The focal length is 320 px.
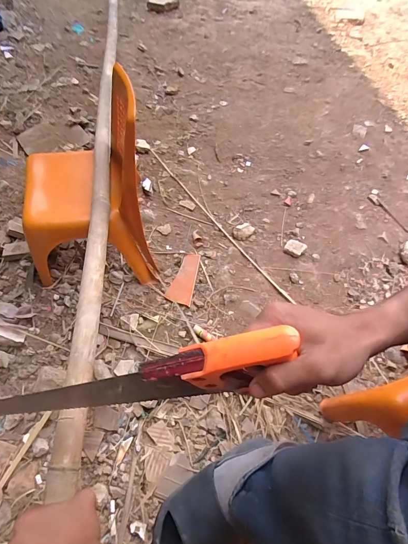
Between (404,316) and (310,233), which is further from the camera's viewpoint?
(310,233)

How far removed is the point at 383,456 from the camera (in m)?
0.23

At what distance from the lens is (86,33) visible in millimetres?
1439

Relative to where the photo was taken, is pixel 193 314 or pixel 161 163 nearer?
pixel 193 314

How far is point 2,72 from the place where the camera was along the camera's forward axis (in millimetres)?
1216

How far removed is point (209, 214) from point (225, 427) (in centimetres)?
57.8

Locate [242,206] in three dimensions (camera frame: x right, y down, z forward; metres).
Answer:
(0.114, -0.197, 0.985)

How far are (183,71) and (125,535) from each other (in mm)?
1494

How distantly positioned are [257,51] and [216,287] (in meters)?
1.17

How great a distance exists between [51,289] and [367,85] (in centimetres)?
140.6

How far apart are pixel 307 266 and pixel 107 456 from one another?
0.65 meters

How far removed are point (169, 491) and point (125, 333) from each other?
1.096ft

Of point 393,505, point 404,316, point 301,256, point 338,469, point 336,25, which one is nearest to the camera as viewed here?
point 393,505

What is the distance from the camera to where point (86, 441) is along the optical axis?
61.5cm

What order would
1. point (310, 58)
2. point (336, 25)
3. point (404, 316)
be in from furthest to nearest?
point (336, 25) > point (310, 58) > point (404, 316)

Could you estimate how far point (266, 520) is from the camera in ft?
1.07

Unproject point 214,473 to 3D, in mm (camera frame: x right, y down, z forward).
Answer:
(17, 371, 576)

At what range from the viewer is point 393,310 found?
30.9 centimetres

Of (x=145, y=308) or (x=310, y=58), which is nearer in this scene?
(x=145, y=308)

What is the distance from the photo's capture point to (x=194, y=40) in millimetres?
1432

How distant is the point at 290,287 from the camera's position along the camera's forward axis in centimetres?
83.8

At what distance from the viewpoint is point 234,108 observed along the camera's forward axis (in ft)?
3.92

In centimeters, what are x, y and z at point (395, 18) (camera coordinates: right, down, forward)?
(91.1, -121.3, 163.1)
